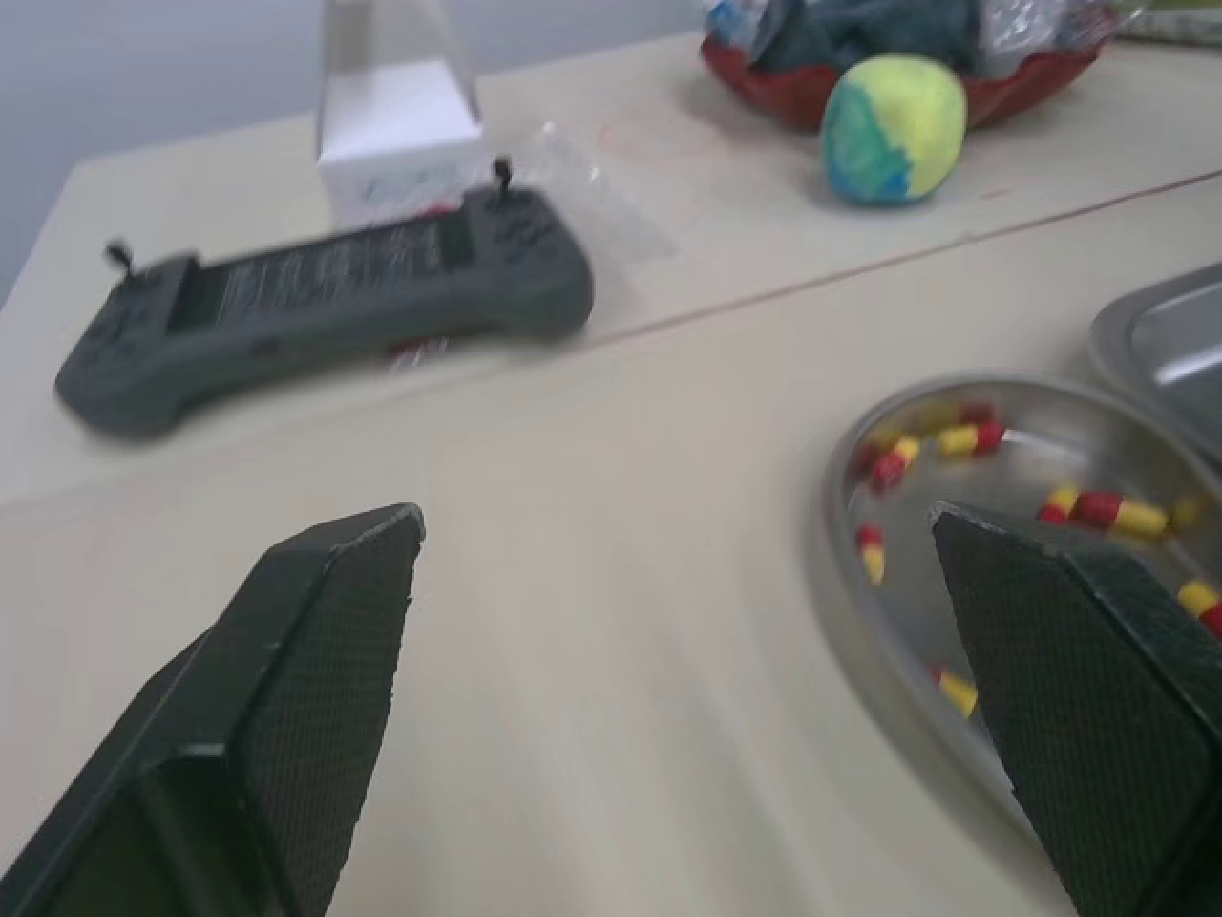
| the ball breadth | 67 mm |
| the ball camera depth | 348 mm |
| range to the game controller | 301 mm |
